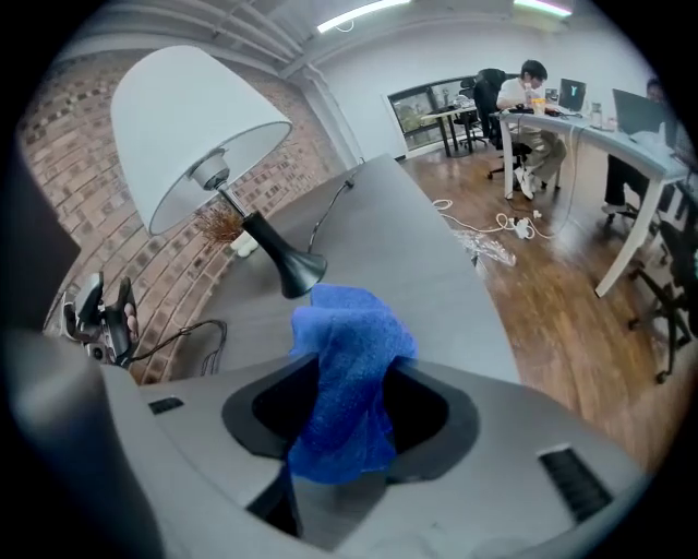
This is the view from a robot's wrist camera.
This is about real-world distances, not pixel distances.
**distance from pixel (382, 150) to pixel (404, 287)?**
385.4 cm

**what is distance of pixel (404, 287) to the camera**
18.1 cm

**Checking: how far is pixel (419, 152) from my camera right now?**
284.0 cm

